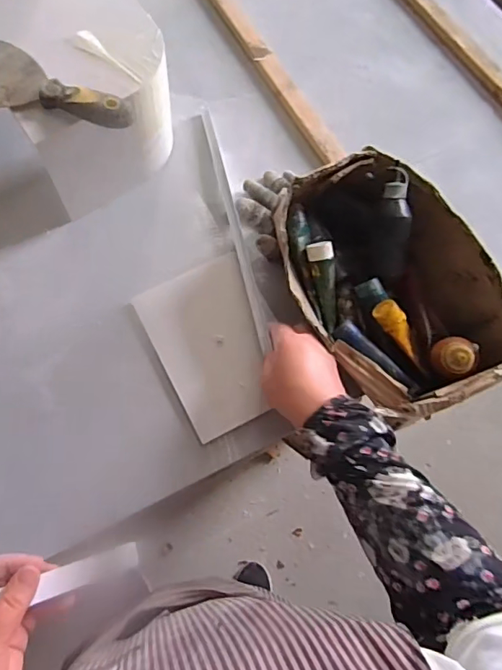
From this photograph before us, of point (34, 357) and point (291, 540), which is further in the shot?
point (291, 540)

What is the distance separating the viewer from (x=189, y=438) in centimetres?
56.6

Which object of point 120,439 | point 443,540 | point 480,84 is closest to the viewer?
point 443,540

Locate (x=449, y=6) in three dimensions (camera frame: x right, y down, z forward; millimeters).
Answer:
(291, -495, 791)

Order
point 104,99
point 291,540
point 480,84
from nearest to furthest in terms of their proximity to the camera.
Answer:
point 104,99, point 480,84, point 291,540

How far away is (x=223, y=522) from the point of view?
4.383 feet

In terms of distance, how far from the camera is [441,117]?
0.715 meters

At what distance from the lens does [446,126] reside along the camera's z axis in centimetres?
70.5

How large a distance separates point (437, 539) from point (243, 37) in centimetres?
72.6

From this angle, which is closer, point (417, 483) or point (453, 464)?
point (417, 483)

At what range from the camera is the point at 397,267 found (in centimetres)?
58.9

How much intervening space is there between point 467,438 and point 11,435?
4.187ft

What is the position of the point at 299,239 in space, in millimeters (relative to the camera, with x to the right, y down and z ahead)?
(52, -113, 593)

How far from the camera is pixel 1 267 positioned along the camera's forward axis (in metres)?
0.621

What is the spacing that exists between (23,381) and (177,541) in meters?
0.890

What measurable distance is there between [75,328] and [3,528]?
0.789 ft

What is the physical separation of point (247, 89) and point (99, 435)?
21.00 inches

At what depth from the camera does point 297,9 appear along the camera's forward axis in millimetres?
792

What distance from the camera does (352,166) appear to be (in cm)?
57.4

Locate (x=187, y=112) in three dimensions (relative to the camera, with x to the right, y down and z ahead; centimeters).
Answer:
(-9.6, -31.8, 70.1)

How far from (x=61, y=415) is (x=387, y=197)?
0.454 metres

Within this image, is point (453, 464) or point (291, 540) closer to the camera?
point (291, 540)

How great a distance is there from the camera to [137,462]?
0.557 m
